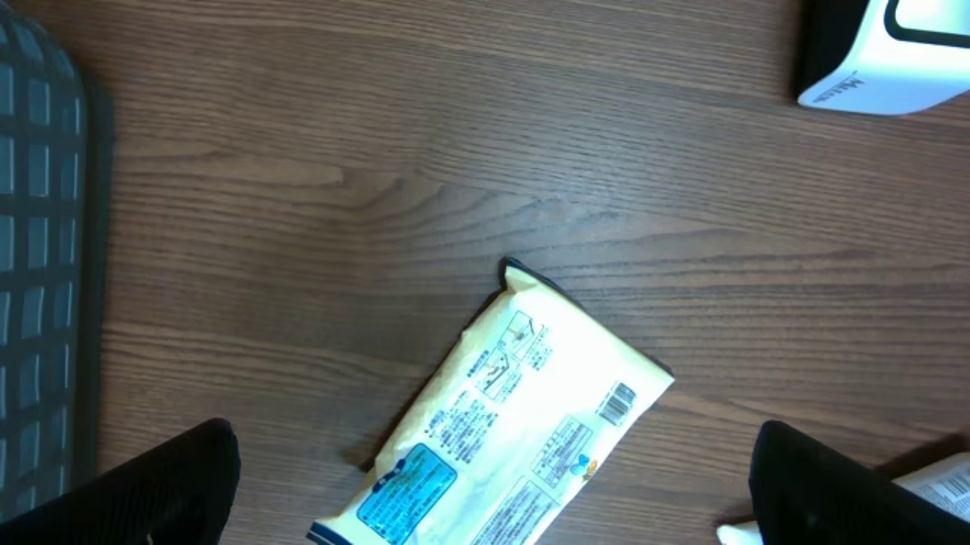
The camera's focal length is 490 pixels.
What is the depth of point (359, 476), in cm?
34.5
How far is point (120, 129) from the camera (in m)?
0.321
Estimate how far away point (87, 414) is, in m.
0.315
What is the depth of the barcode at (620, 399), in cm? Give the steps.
Real size ~ 2.5 cm
Edge pixels: (608, 421), (628, 387)
Apparent size = sqrt((628 - 608)**2 + (421 - 387)**2) = 39 px
Depth = focal length * real size / apparent size = 490 * 2.5 / 39 = 31.4 cm
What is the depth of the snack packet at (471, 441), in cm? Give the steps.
Real size ~ 11.6 cm
Edge pixels: (415, 399), (561, 508)
Apparent size = sqrt((561 - 415)**2 + (508 - 399)**2) = 182 px
Depth = focal length * real size / apparent size = 490 * 11.6 / 182 = 31.2 cm
